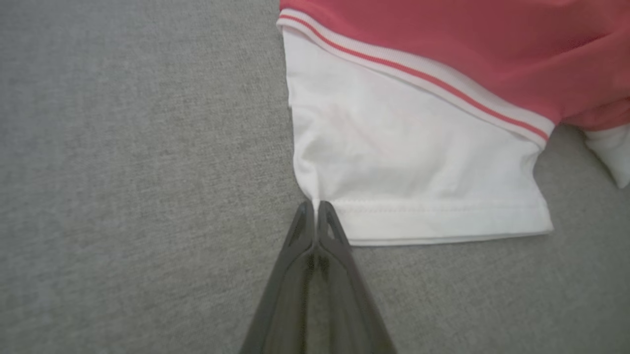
Comparing point x=150, y=169 with point x=136, y=21, the object at greater depth is point x=136, y=21.
Measured from the camera, the closer of point x=431, y=295 and point x=245, y=23 is point x=431, y=295.
The camera sees point x=147, y=126 at a depth of 9.9cm.
The camera depth at point x=442, y=74 is 13.3cm.
The distance from point x=136, y=21 to point x=150, y=169 is 9.4cm.
Looking through the camera, point x=341, y=127 is about 11.3cm away.
